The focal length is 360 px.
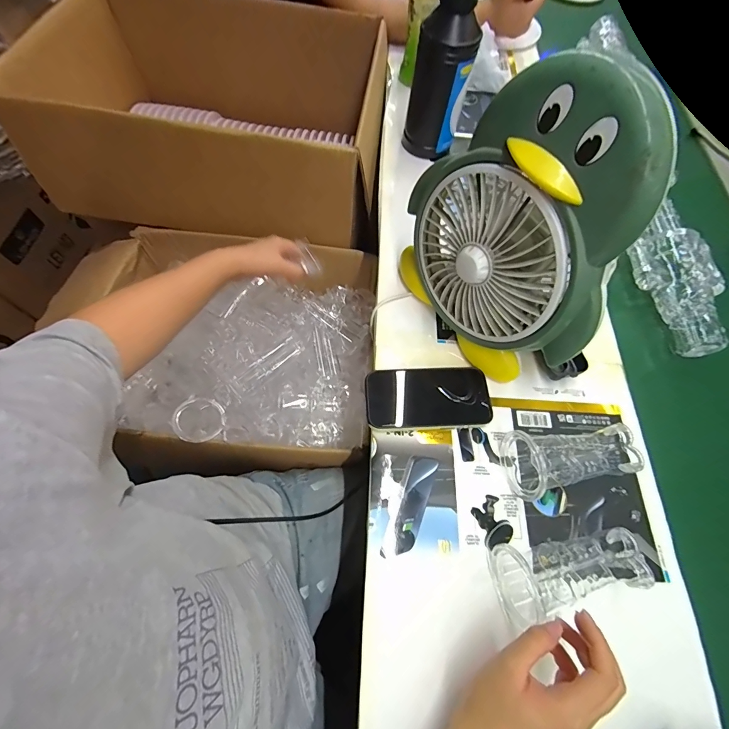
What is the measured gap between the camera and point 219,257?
0.47 m

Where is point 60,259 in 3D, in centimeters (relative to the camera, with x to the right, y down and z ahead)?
(-98.9, -34.2, 116.8)

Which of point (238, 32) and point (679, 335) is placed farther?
point (238, 32)

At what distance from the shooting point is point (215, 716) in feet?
0.73

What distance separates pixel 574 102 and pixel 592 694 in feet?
1.42

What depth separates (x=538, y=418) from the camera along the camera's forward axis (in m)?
0.45

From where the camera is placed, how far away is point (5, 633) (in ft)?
0.48

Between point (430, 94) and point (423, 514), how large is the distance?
1.999ft

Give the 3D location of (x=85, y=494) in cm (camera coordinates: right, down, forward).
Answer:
(-17.2, 8.0, 22.2)

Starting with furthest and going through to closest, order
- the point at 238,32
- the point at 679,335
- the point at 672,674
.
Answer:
the point at 238,32, the point at 679,335, the point at 672,674

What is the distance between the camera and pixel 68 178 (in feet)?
2.13

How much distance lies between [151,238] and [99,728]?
75.0 centimetres

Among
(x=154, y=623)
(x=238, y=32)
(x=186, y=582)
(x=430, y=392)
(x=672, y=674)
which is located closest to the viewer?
(x=154, y=623)

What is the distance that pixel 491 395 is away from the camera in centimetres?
45.4

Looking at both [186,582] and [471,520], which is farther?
[471,520]

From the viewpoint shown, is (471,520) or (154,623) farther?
(471,520)

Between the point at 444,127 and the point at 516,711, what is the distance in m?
0.71

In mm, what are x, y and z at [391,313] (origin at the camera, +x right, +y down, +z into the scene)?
(38, -71, 497)

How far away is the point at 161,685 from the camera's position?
203 millimetres

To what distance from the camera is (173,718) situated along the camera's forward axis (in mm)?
204

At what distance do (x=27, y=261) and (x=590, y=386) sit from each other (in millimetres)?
1467

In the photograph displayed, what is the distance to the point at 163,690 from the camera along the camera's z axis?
203mm

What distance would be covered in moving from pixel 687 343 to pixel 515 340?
11.86 inches
